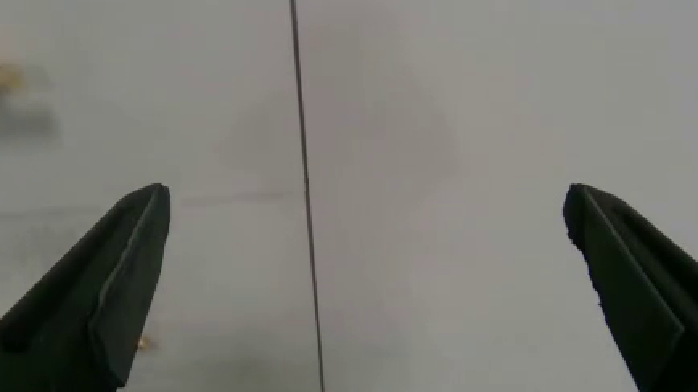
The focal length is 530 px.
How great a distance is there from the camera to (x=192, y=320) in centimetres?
43.2

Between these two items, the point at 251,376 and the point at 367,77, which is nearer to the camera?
the point at 367,77

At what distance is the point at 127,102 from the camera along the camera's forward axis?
28.5 cm

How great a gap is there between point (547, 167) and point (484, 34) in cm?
12.3

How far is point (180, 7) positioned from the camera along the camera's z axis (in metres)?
0.253

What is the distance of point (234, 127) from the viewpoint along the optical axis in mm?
308

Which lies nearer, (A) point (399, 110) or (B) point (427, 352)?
(A) point (399, 110)

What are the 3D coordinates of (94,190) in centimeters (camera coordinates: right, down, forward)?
(-16.0, -0.4, 32.4)

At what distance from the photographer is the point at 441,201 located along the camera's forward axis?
0.377 metres

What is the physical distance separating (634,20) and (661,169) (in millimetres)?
139

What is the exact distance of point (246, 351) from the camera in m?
0.478

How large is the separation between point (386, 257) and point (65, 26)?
0.266 metres

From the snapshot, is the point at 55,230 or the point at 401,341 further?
the point at 401,341

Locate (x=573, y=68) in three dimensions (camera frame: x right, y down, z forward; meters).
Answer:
(0.130, -0.074, 0.310)

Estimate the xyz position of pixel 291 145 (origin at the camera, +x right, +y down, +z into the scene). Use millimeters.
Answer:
(-36, -31, 323)

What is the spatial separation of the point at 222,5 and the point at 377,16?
77 mm

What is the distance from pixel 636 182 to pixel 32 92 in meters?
0.397

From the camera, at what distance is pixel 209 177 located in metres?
0.331

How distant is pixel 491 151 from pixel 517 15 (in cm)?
9.5

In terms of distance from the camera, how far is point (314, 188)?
350 mm

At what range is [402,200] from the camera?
1.213 ft
